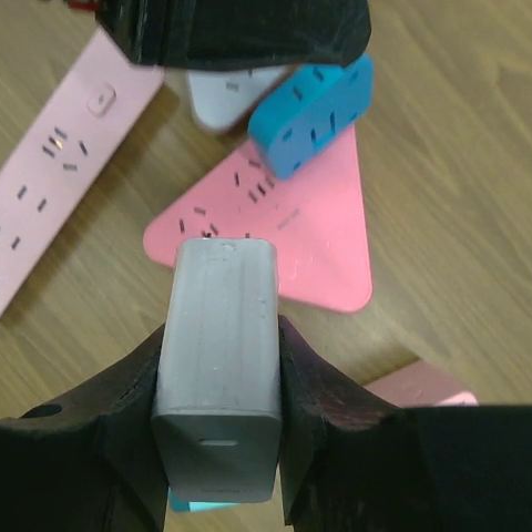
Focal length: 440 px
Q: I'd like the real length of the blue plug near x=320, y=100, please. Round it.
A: About 0.06 meters
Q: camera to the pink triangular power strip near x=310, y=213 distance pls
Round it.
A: About 0.25 meters
